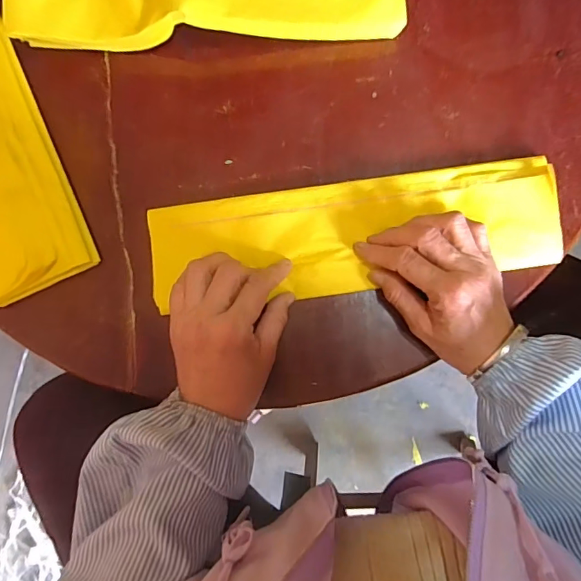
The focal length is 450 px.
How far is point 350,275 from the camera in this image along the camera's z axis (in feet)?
1.32

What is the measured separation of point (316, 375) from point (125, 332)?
17.9 cm

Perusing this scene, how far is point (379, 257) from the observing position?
1.231 feet

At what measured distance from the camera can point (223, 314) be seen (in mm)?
342

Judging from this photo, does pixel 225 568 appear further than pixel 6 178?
No

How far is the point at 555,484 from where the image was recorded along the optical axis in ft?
1.06

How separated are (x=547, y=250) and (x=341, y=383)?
21.5 cm

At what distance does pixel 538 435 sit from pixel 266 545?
0.686 feet

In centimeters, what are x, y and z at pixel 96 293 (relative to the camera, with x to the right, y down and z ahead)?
(-17.9, 0.3, 42.0)

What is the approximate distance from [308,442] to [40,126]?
0.69 meters

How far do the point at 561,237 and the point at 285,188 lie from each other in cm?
24.5

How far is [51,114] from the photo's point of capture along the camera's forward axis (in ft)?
1.41

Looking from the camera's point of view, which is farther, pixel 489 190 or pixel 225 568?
pixel 489 190

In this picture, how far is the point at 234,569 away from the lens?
11.07 inches

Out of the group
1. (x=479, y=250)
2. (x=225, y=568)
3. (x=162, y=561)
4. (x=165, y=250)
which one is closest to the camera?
(x=225, y=568)

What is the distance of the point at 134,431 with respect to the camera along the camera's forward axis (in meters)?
0.34

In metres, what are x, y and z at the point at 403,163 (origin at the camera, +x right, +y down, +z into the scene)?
(0.103, -0.116, 0.414)

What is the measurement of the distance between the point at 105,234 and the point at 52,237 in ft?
0.14

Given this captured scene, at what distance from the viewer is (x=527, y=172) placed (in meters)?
0.39

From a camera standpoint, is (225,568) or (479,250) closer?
(225,568)

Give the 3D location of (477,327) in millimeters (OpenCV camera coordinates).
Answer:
(145, 29, 351)

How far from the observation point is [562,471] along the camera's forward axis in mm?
323

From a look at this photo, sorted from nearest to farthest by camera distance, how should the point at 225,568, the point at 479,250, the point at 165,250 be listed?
the point at 225,568
the point at 479,250
the point at 165,250
